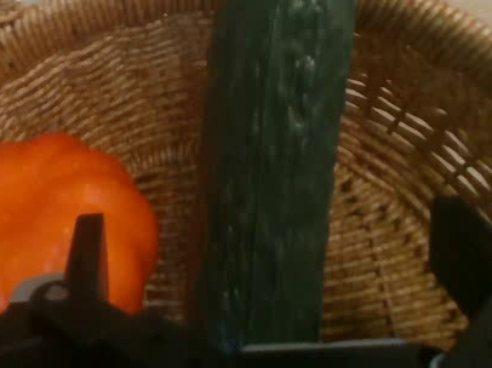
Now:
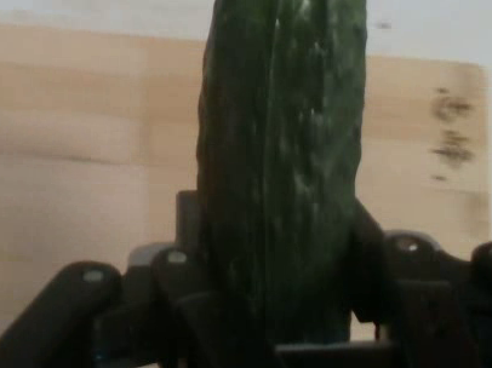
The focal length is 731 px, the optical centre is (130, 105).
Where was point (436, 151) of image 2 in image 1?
out of view
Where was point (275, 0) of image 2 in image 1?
moved
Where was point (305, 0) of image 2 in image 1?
moved
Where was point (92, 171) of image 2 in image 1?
out of view
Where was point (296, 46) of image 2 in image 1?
moved
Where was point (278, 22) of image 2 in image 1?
moved
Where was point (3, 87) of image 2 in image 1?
out of view
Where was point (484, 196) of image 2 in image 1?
out of view
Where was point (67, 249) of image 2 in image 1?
out of view
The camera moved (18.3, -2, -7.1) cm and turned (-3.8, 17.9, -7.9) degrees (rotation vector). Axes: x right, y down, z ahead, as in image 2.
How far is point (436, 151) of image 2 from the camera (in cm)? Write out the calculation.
In image 1: out of view, so can't triangulate
Estimated depth ~ 36.9 cm
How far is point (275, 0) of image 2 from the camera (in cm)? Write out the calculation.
In image 1: it moved, so can't triangulate
Estimated depth ~ 13.7 cm
